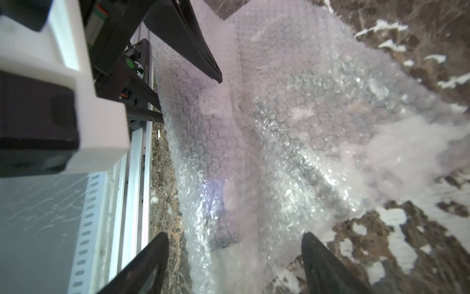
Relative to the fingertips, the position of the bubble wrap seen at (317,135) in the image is higher.
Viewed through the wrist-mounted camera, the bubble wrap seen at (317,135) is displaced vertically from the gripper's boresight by 2.6 centimetres up.
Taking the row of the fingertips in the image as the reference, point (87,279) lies below it.
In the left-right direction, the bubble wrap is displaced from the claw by 8.1 centimetres right.
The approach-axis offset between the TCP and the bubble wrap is 8.7 centimetres.
